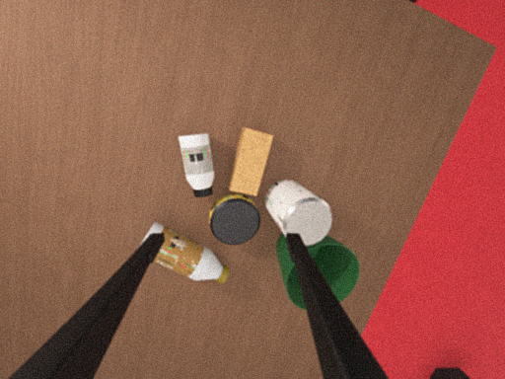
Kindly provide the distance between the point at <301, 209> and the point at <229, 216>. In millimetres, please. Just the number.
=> 123
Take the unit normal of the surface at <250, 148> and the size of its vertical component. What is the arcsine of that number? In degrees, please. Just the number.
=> 90
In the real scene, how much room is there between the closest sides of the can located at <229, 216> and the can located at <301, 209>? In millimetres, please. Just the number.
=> 18
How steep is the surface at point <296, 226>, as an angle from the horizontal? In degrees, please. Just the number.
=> 0
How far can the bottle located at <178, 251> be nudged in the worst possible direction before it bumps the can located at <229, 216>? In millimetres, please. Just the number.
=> 27
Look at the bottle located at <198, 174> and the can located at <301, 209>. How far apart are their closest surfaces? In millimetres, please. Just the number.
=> 94
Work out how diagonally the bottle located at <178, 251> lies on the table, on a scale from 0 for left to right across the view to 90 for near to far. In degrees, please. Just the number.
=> 36
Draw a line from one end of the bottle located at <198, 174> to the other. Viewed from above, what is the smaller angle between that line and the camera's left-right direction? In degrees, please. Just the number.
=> 85
